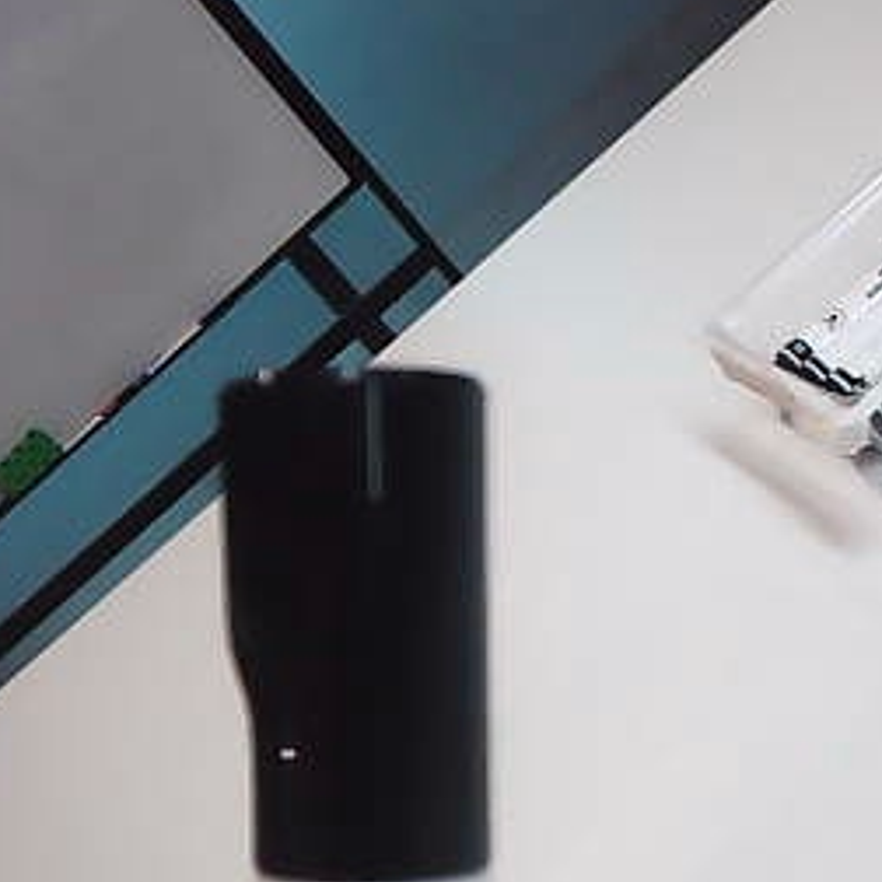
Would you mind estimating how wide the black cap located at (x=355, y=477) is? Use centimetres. Something like 1.6 cm.
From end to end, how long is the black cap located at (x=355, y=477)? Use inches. It's 1.2 in long.
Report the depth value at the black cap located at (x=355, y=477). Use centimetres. The depth is 9.6 cm.
